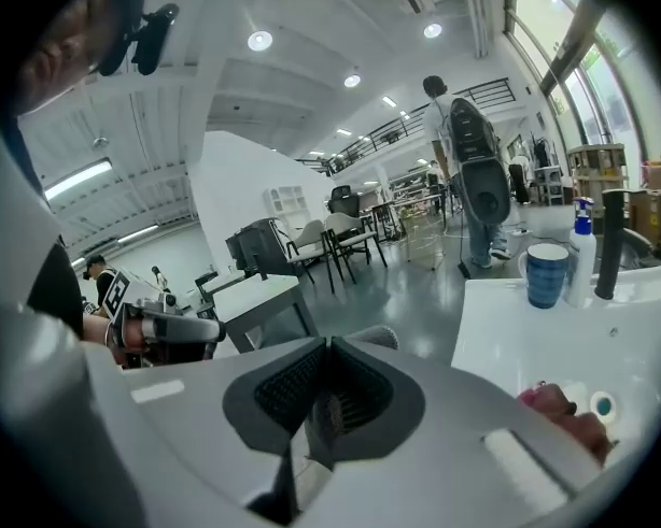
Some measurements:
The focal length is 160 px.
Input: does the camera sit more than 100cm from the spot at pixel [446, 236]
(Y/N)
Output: Y
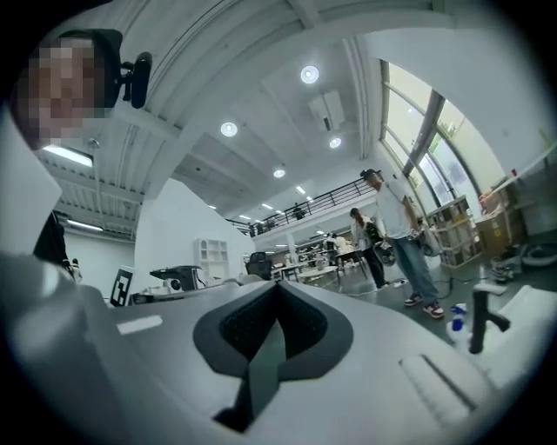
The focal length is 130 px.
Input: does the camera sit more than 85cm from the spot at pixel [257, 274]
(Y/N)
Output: Y
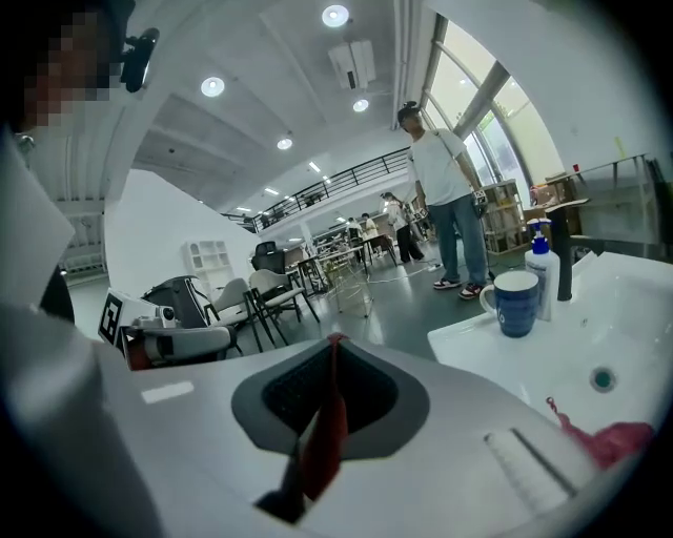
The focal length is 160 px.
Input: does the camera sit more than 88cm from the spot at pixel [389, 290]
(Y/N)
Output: Y
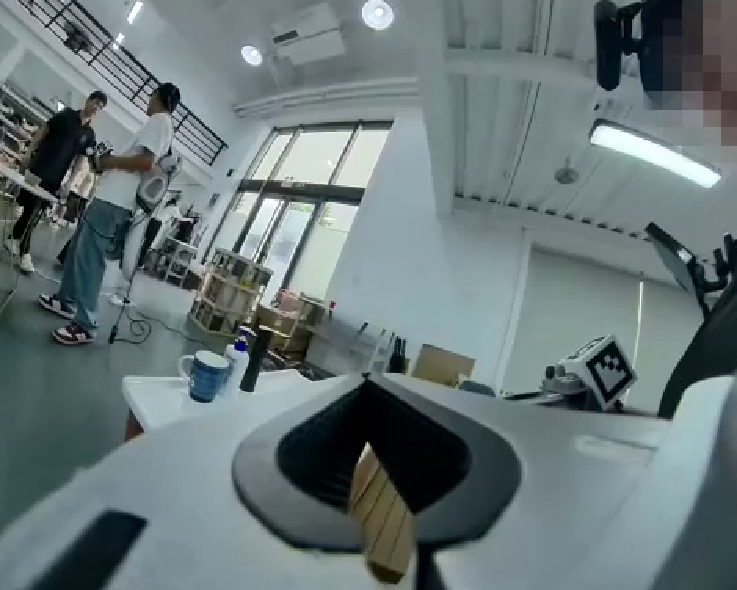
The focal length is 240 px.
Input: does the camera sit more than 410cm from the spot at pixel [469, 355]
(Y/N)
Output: N
